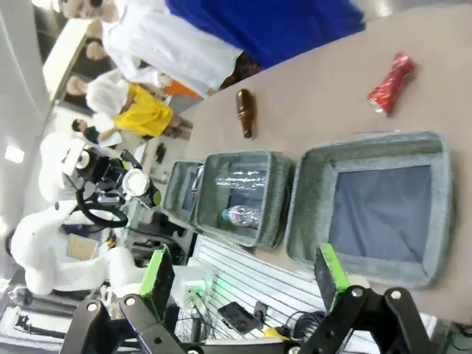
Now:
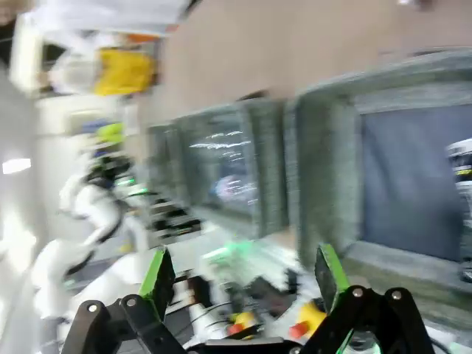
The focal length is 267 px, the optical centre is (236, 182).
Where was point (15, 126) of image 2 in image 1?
[28, 119]
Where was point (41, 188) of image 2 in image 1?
[27, 188]
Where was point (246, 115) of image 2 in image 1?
[269, 158]
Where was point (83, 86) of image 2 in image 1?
[108, 110]
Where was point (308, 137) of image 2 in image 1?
[306, 178]
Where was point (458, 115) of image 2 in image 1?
[395, 174]
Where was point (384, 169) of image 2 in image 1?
[348, 205]
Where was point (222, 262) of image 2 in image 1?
[197, 291]
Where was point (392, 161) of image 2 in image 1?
[353, 200]
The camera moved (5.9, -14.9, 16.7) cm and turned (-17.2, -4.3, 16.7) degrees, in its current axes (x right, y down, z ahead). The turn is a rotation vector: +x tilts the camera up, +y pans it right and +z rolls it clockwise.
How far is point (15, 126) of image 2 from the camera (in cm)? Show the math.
In image 1: (28, 119)
Lens distortion: too large to triangulate
Depth by eye ≈ 333.1 cm
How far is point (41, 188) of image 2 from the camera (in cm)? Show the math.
In image 1: (27, 188)
Lens distortion: too large to triangulate
Depth by eye ≈ 463.9 cm
